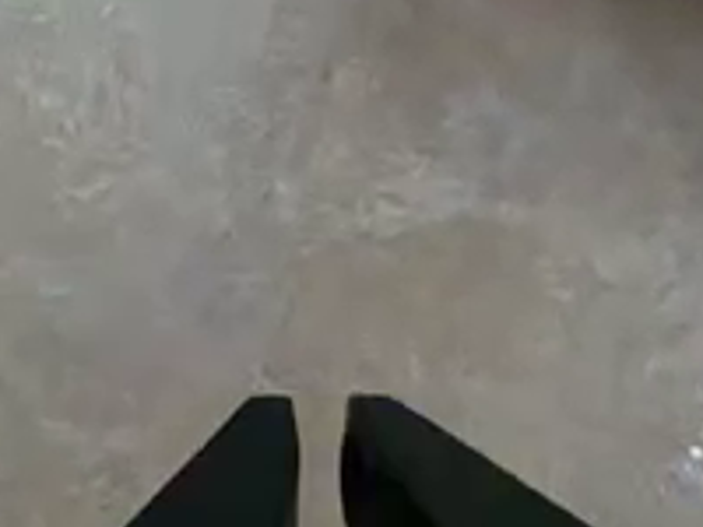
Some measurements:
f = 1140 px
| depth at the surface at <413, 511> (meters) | 0.082 |
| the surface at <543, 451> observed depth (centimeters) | 17.5 |
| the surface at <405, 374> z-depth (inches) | 6.9 |
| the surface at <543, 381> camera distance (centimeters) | 17.7 |
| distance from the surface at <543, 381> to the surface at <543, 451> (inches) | 0.4 |
